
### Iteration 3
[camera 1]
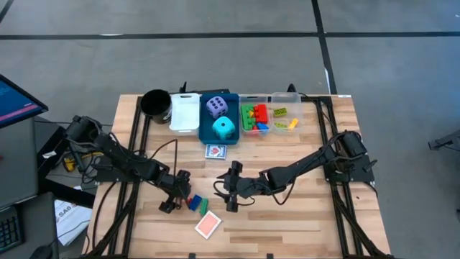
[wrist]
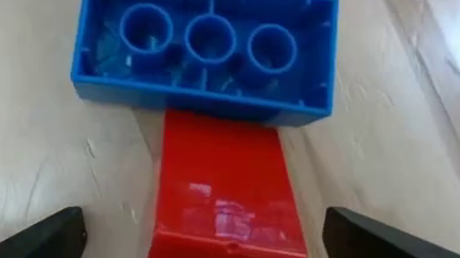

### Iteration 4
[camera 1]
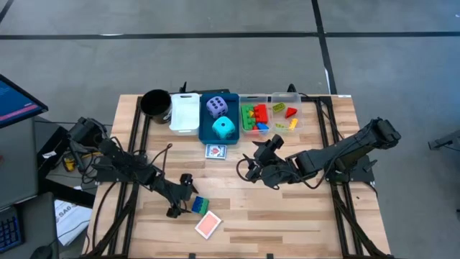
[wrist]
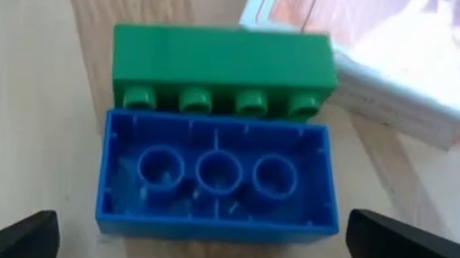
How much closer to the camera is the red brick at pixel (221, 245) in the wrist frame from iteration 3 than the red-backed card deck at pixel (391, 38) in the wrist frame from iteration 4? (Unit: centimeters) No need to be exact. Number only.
6
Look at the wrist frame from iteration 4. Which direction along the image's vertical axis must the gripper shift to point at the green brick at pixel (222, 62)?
up
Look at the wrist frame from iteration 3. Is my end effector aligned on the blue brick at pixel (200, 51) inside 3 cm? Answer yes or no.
No.
